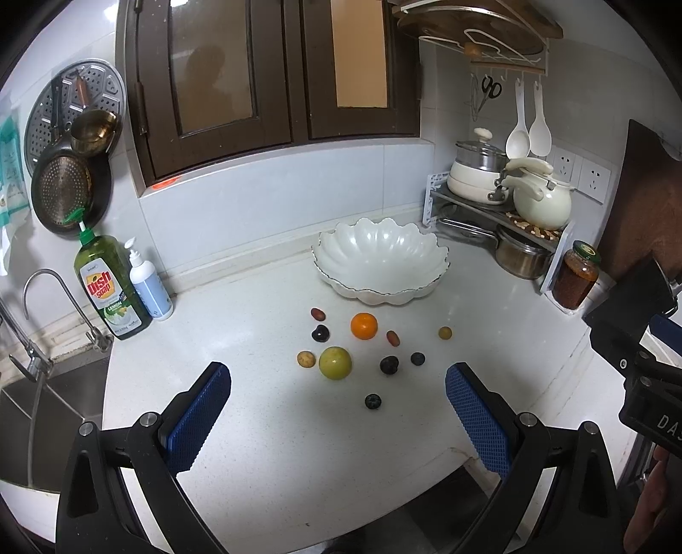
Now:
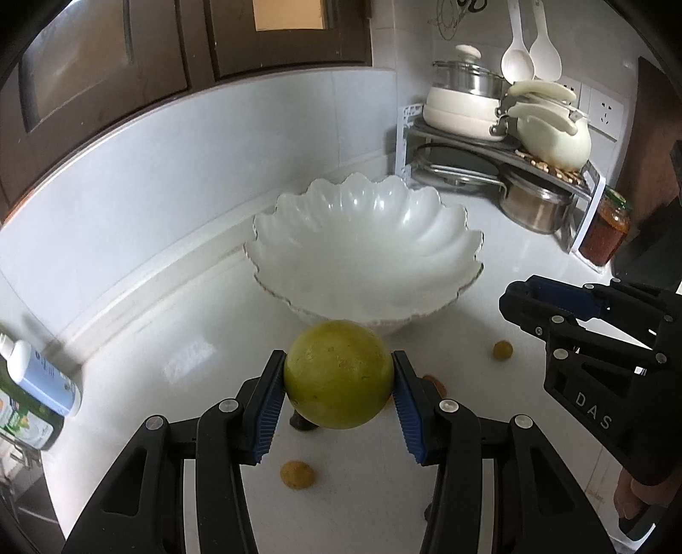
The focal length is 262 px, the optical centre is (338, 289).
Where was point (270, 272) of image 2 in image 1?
[323, 264]
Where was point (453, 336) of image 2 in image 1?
[418, 320]
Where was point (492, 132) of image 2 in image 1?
[490, 198]
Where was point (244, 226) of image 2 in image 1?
[313, 238]
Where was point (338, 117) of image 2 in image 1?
[386, 177]
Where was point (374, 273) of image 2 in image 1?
[383, 279]
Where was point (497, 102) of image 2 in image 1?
[498, 175]
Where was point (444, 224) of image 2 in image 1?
[434, 258]
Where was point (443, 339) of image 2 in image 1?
[411, 320]
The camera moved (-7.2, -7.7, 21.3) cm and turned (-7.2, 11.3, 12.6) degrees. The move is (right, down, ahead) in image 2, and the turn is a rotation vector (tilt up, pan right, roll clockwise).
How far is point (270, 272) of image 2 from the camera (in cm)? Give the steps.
In image 1: (323, 264)
Lens distortion: small
Corrected for the turn = (323, 264) rotated by (7.2, -11.3, -12.6) degrees = (260, 239)
Disparity in y = 239 - 272 = -33 px
Pixels from centre = 239 - 289 = -50 px
Depth = (focal length * move down - pixels from centre * move ahead) / disparity = (262 * (-7.7) - (-50) * 21.3) / (-33) = (-2017.4 - (-1065)) / (-33) = -952.4 / (-33) = 28.9 cm
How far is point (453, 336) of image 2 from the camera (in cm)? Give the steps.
In image 1: (418, 320)
Lens distortion: too large to triangulate
Depth ~ 26.6 cm
